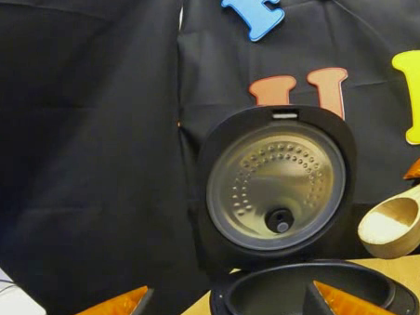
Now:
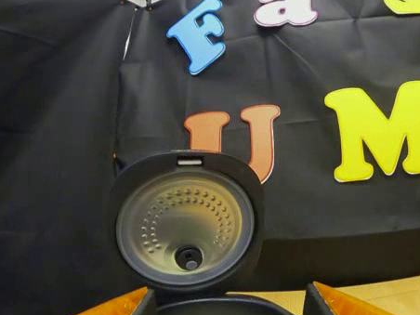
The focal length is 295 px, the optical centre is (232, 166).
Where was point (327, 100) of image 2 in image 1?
[394, 62]
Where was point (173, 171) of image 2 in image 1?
[267, 125]
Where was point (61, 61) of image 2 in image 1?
[116, 36]
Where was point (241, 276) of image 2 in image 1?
[330, 239]
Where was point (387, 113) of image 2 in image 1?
out of view
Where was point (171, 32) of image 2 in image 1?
[226, 1]
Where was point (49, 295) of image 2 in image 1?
[114, 269]
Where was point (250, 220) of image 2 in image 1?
[341, 178]
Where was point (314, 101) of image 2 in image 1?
[381, 63]
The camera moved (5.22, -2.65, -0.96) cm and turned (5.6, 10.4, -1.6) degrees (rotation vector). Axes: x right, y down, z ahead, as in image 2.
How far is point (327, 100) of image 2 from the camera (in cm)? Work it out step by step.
Match in image 1: (394, 62)
Lens distortion: too large to triangulate
Depth by eye ≈ 76.4 cm
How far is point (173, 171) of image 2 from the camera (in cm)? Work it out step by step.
Match in image 1: (267, 125)
Lens distortion: too large to triangulate
Depth by eye ≈ 34.6 cm
